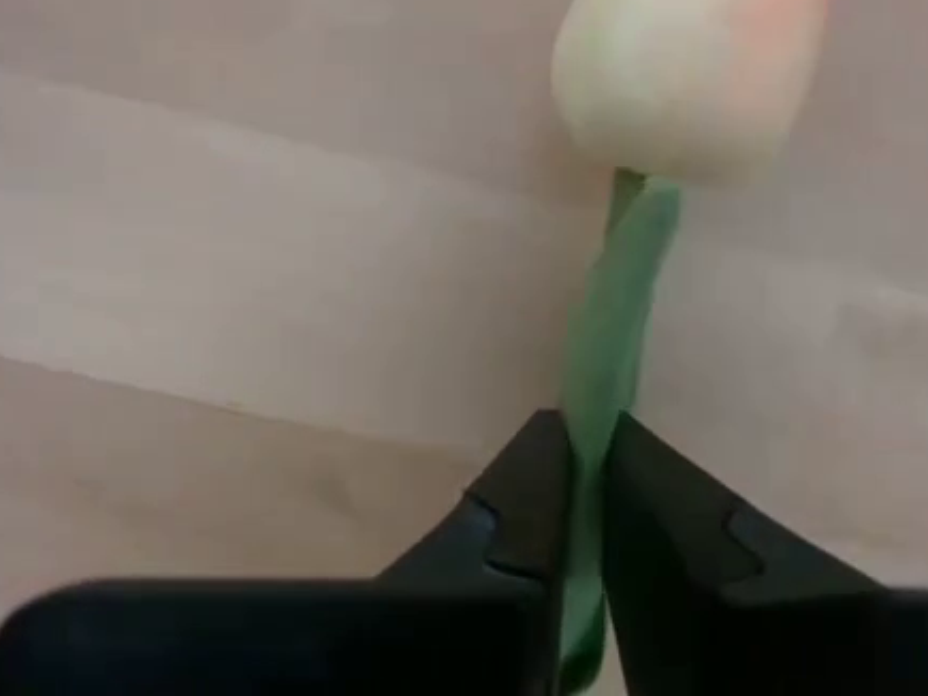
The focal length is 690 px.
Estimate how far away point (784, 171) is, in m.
0.116
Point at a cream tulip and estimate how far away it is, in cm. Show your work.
Position in the image: (690, 37)
Endpoints: (555, 53), (816, 53)
Span in the image = 816 − 555 = 261 px
Actual span ≈ 3.5 cm
Distance = focal length × actual span ÷ span in the image = 690 × 3.5 ÷ 261 = 9.3 cm
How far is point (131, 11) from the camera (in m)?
0.109
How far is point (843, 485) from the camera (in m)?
0.120
